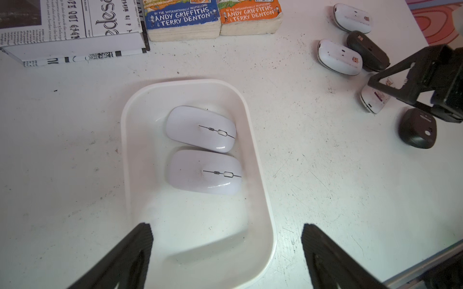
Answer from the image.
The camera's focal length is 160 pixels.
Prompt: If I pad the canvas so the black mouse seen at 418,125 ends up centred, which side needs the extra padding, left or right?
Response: right

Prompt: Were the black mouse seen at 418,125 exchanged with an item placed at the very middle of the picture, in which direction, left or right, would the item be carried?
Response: right

